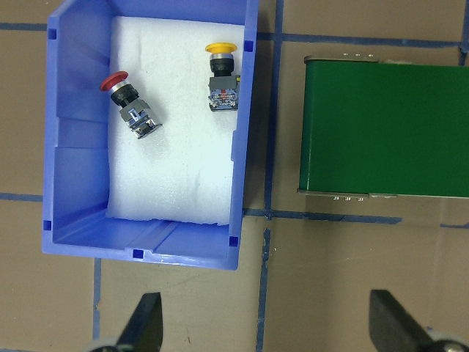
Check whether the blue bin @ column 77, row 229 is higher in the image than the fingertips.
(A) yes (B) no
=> A
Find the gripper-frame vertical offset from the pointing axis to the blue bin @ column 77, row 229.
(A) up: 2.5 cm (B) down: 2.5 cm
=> B
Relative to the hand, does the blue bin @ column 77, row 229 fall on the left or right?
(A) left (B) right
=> A
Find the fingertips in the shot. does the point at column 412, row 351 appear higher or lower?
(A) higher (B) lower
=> B
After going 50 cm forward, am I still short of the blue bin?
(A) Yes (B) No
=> B
